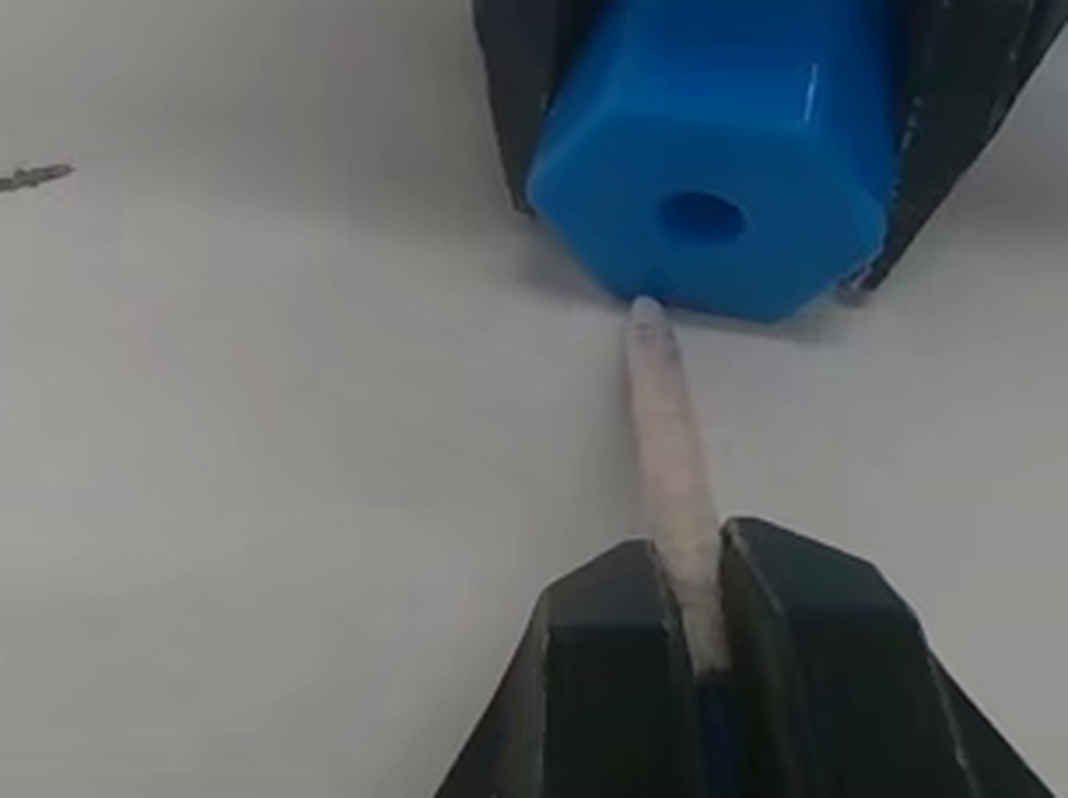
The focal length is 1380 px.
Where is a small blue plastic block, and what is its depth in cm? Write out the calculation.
Location: (716, 169)
Endpoints: (581, 58), (894, 117)
Span in the image = sqrt((894 - 581)^2 + (117 - 58)^2) = 319 px
Actual span: about 2.5 cm
Distance from the camera = focal length * actual span / span in the image = 1380 * 2.5 / 319 = 10.8 cm
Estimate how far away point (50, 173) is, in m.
0.13
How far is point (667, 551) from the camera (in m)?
0.09
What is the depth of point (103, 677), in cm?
10.1
